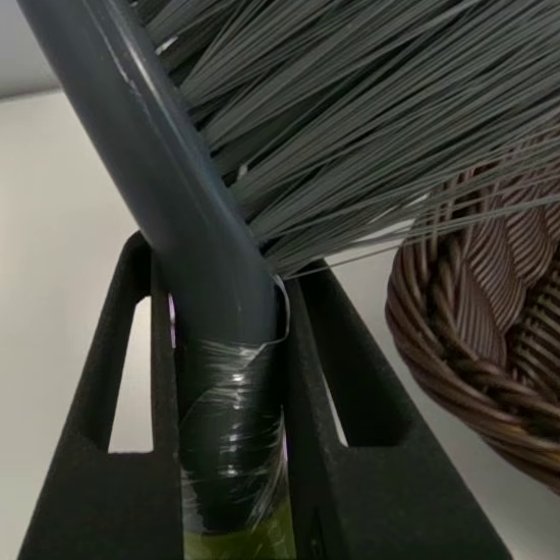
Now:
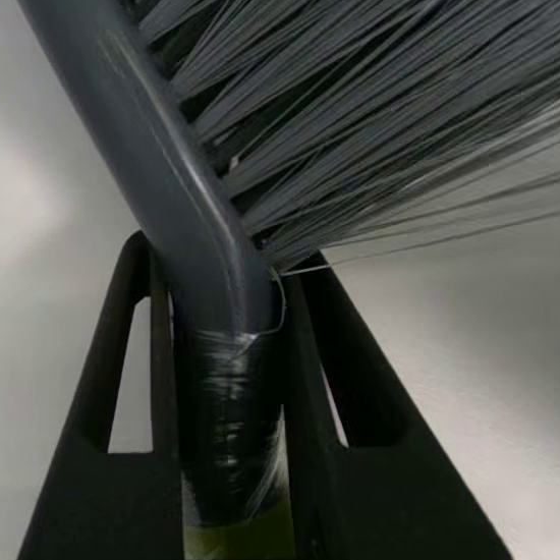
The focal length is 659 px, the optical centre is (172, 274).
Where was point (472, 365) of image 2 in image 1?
hidden
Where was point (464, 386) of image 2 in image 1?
hidden
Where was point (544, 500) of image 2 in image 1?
hidden
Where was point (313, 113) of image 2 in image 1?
moved
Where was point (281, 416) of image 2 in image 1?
on the gripper
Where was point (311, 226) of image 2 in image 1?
on the gripper
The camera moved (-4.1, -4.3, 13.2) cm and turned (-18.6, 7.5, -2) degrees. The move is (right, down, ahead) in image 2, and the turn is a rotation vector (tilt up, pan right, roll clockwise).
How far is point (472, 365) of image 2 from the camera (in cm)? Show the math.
Match in image 1: hidden, so can't triangulate
Estimated depth: about 14.8 cm
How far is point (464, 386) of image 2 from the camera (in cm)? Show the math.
Match in image 1: hidden, so can't triangulate
Estimated depth: about 14.7 cm
